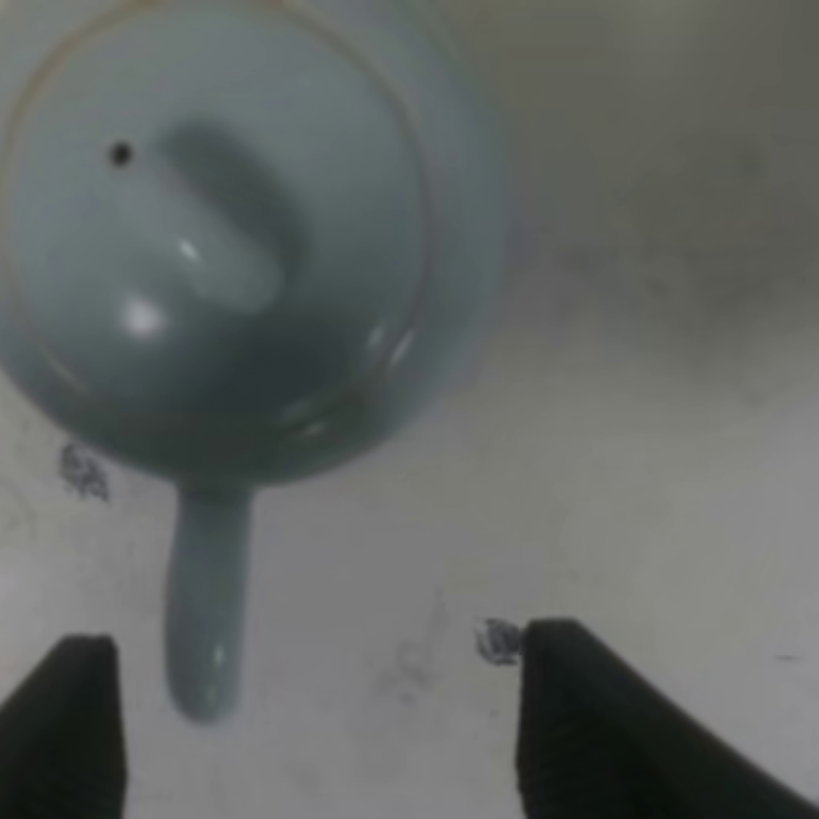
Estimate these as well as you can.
<question>The slim projection — depth, in inches? Round it.</question>
<answer>8 inches</answer>
<question>The slim projection: left or right of the hand?</question>
<answer>Left</answer>
